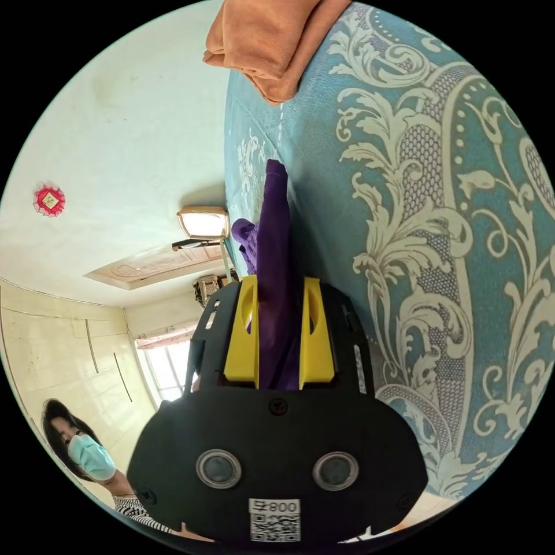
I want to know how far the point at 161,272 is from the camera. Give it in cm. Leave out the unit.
224.8
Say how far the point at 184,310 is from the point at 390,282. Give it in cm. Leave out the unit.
394.0
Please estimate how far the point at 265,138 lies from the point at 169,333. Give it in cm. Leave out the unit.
406.1
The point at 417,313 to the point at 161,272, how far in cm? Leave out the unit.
297.8
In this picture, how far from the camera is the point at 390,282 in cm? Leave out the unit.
9.9
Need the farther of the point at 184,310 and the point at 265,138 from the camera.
point at 184,310
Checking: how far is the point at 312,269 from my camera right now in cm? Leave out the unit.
20.4
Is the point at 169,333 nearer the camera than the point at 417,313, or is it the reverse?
point at 417,313
